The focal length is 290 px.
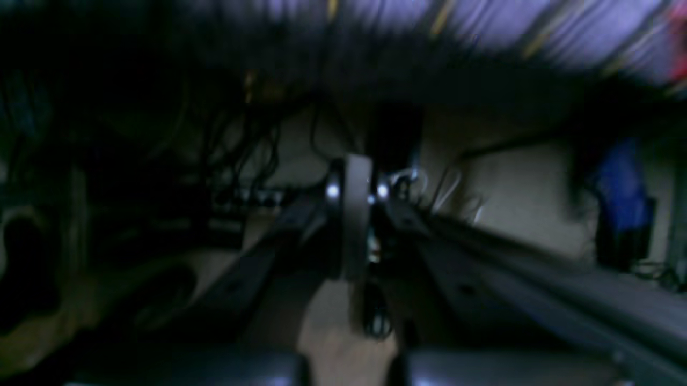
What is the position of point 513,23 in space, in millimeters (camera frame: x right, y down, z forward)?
(64, -67, 113)

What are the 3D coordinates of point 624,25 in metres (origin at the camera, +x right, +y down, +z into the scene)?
(0.110, -0.069, 0.114)

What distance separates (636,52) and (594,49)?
0.02 meters

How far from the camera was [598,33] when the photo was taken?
0.12 meters

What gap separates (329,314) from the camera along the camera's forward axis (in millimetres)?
820

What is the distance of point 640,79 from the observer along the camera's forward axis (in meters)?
0.14

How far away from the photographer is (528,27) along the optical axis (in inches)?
4.48

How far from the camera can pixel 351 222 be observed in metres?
0.10

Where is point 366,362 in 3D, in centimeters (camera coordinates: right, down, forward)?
(4.7, 44.6, 78.1)

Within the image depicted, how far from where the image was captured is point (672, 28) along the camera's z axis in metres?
0.12

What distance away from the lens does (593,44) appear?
0.12 m

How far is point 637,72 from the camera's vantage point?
0.437 ft

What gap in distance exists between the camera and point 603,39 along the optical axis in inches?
4.66
